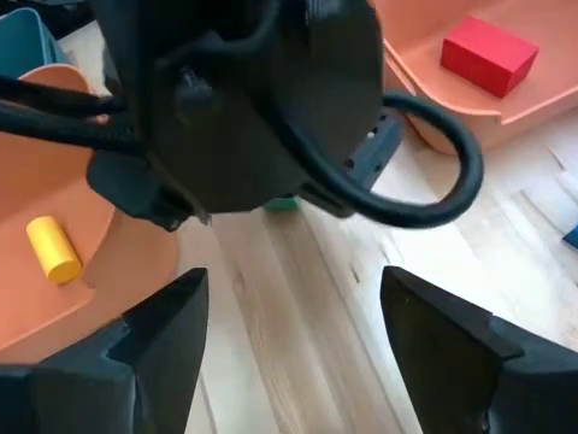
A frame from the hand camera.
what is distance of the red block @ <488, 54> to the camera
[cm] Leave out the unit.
29.5
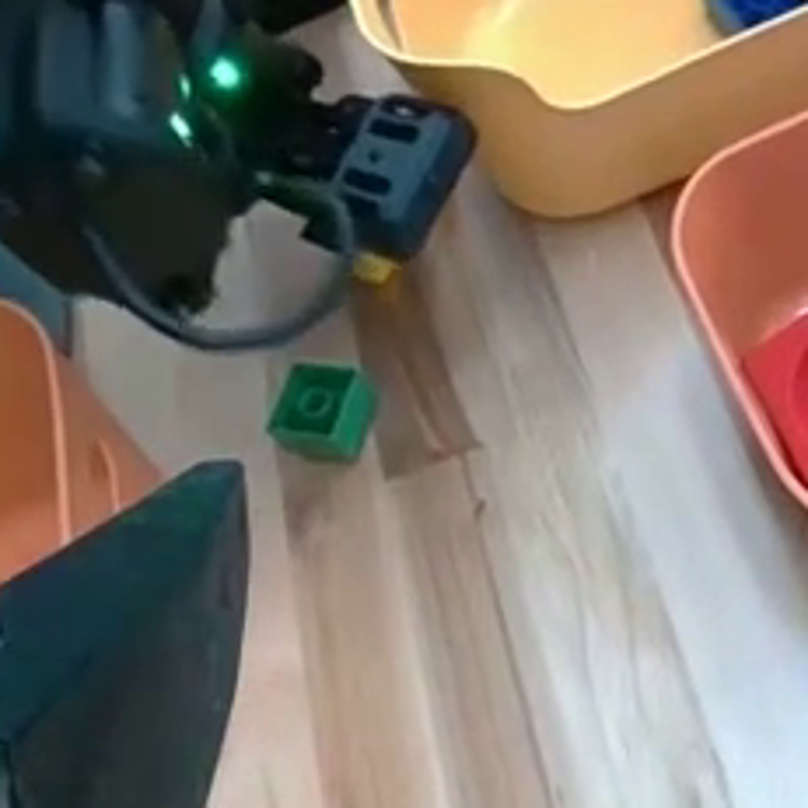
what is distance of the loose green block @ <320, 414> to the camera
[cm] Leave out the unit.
44.3
